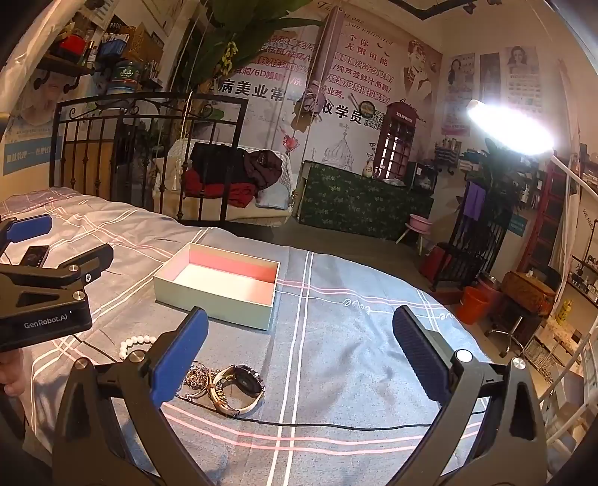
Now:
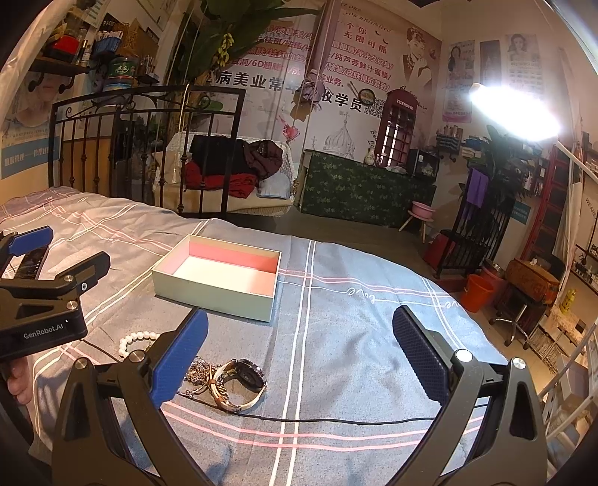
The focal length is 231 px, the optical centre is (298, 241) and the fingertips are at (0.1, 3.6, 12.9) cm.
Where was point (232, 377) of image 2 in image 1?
[230, 382]
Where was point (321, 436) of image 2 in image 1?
[317, 440]
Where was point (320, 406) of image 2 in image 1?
[315, 412]
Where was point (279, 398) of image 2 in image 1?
[276, 404]
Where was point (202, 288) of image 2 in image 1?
[201, 295]
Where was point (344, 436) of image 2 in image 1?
[339, 441]
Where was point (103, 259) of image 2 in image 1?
[107, 252]
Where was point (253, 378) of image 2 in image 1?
[251, 383]
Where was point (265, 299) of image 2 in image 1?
[263, 308]
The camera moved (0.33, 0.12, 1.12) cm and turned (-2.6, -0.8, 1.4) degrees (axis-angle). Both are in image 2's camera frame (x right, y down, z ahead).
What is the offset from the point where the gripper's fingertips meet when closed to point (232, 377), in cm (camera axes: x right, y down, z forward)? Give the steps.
Match in image 1: (230, 382)
Lens distortion: too large to triangulate
Estimated depth: about 22.9 cm
Right of the camera: about -7.8 cm
Down from the camera: about 16.0 cm
Offset = (right, down, depth) - fingertips = (-7.8, 16.0, 22.9) - (0.1, 3.6, 12.9) = (-7.9, 12.4, 10.0) cm
Would closing now pinch that exact spot? no
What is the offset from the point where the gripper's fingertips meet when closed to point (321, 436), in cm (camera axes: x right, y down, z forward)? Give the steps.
Match in image 1: (317, 440)
Lens distortion: too large to triangulate
Estimated depth: about 16.4 cm
Right of the camera: about 2.2 cm
Down from the camera: about 19.1 cm
Offset = (right, down, depth) - fingertips = (2.2, 19.1, 16.4) - (0.1, 3.6, 12.9) = (2.1, 15.5, 3.5) cm
Would closing now pinch that exact spot? no
